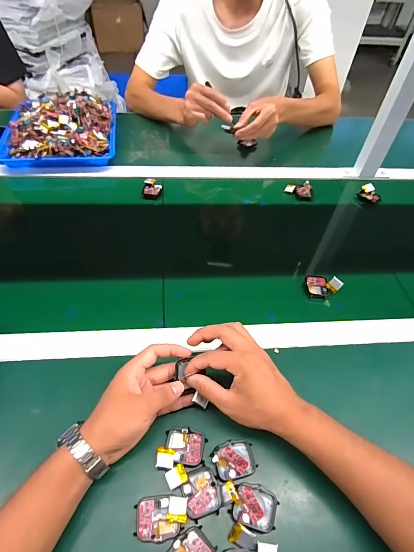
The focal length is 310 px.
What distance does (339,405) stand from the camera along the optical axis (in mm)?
406

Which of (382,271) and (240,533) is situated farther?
(382,271)

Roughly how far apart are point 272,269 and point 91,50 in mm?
1250

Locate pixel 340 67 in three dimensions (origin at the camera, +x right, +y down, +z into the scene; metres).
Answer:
(0.911, -1.390, 2.287)

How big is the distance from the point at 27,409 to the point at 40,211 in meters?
0.974

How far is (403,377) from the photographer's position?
415 millimetres

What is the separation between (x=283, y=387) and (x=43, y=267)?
1.097 m

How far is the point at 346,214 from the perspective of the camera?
839 millimetres

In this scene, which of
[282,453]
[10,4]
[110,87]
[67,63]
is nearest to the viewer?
[282,453]

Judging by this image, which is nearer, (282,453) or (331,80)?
(282,453)

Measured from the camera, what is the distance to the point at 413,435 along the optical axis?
37.0 centimetres

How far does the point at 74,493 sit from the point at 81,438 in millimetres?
48

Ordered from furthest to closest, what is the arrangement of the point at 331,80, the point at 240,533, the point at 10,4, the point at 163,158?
1. the point at 10,4
2. the point at 331,80
3. the point at 163,158
4. the point at 240,533

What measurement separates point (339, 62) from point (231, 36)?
1813 millimetres

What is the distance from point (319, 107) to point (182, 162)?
0.375m

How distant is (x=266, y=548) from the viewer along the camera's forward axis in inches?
10.75

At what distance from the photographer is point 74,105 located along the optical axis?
76.2cm

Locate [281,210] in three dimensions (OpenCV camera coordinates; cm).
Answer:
(25.1, -20.8, 108.5)

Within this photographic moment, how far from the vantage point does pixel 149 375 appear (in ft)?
1.163

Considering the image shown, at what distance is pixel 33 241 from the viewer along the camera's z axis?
3.774 ft

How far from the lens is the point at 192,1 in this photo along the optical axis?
2.725ft

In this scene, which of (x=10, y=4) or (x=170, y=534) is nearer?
(x=170, y=534)

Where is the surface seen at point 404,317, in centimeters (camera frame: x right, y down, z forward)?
(32.0, 7.3, 50.0)
